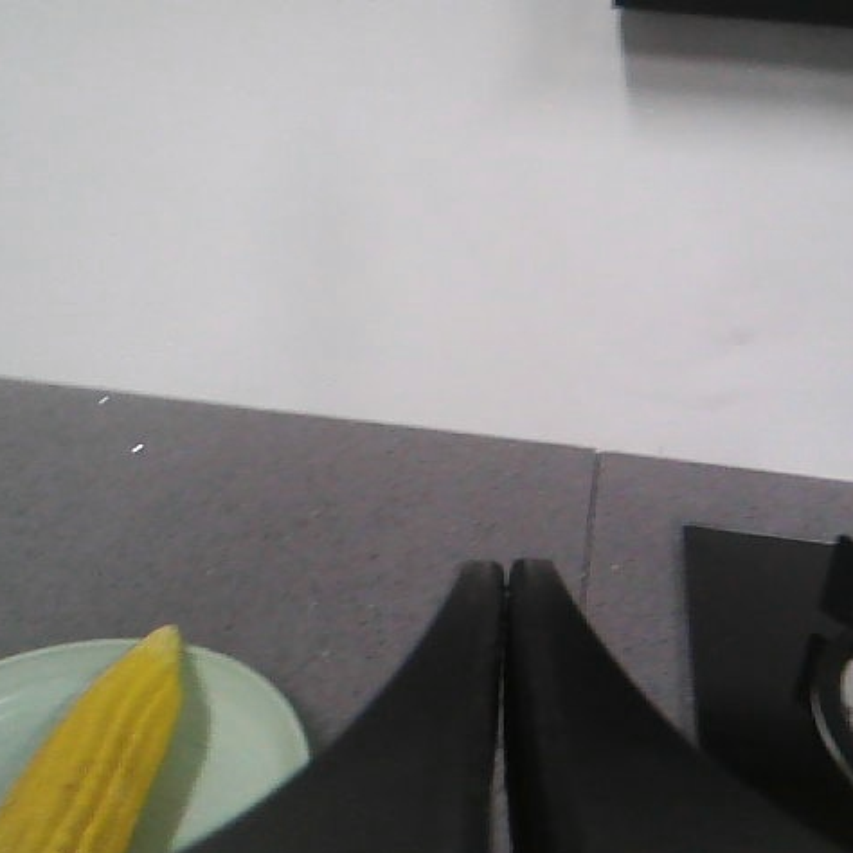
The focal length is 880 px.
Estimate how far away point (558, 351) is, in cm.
66.8
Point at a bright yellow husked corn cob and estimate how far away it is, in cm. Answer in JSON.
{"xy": [71, 810], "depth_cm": 30.7}
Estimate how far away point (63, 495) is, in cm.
58.2
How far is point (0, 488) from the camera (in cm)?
58.5
